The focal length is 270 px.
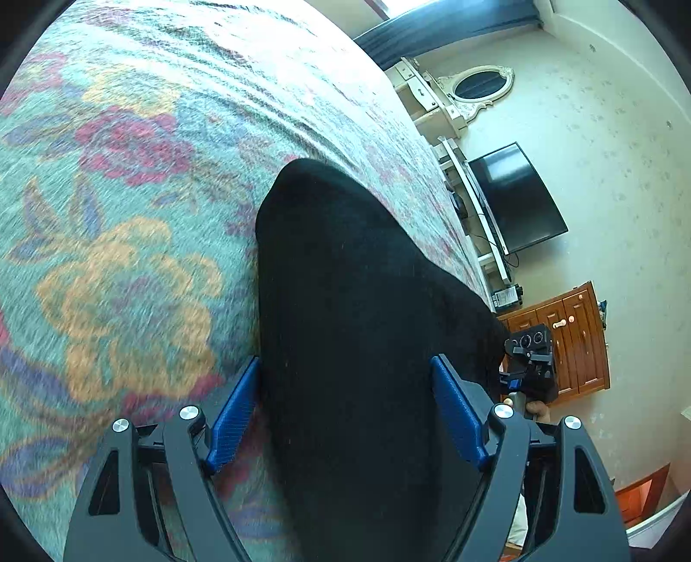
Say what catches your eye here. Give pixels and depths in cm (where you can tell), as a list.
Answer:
- bedspread [130,216]: 8.9 cm
- brown wooden cabinet [570,342]
- oval mirror [480,87]
- dark flat television [518,199]: 163.5 cm
- pants [359,324]

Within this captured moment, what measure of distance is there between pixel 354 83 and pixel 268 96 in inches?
16.56

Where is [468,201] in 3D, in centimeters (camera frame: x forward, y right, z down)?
(195.7, 103.8, -71.6)

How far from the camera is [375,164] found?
0.370 m

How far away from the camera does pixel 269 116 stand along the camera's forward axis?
0.198 meters

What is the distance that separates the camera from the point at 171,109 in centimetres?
11.5

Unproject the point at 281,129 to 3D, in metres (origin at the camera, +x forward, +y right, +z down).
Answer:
(0.206, -0.057, -0.143)

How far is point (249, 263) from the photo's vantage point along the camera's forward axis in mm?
143

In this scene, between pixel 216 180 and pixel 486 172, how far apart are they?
2312 millimetres

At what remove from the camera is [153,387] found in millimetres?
80

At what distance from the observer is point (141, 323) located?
84mm

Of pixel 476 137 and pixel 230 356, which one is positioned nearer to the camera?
pixel 230 356

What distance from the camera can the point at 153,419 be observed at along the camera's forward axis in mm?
74

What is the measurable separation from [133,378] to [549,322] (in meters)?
1.757

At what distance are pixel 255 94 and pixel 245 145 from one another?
0.081 m

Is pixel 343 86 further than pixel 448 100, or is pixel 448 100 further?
pixel 448 100

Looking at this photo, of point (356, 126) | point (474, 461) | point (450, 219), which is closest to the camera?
point (474, 461)

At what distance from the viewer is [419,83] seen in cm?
206.3
